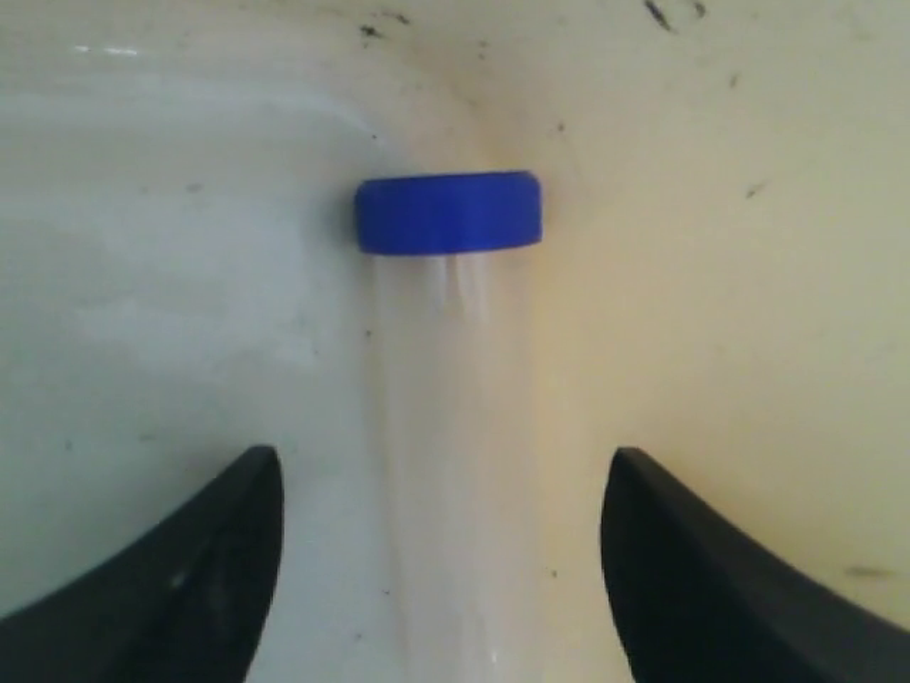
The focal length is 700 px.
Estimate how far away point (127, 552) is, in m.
0.08
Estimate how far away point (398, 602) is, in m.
0.14
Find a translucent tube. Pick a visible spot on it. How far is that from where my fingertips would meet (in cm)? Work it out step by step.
Where the fingertips would meet: pixel (450, 498), depth ≈ 12.0 cm
Translucent tube: pixel (434, 416), depth ≈ 14.1 cm
Forward = object depth - fingertip depth = 14.1 - 12.0 = 2.1 cm
Right of the fingertips ≈ -0.3 cm
Down from the fingertips ≈ -1.1 cm
Total distance = √(forward² + right² + down²) = √(2.1² + (-0.3)² + (-1.1)²) = 2.4 cm
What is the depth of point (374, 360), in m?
0.14
